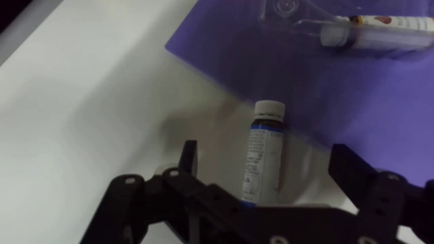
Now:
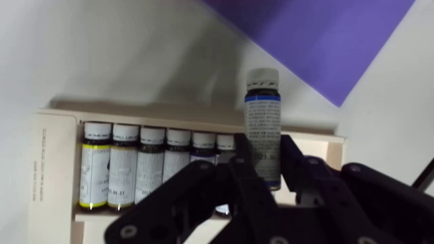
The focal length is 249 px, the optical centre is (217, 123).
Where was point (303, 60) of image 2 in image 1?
out of view
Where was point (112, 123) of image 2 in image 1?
out of view
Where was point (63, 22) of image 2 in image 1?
hidden
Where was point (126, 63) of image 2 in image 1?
hidden
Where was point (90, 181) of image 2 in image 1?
out of view
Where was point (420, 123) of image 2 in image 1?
out of view
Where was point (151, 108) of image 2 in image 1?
out of view
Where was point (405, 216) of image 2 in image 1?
on the gripper
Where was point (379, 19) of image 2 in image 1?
out of view
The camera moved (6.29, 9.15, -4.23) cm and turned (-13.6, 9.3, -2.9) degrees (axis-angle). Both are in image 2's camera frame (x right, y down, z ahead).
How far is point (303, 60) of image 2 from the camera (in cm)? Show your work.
Same point in image 1: out of view, so can't triangulate
Estimated depth ≈ 25.7 cm
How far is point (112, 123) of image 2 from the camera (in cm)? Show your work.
Same point in image 1: out of view, so can't triangulate
Estimated depth ≈ 22.7 cm
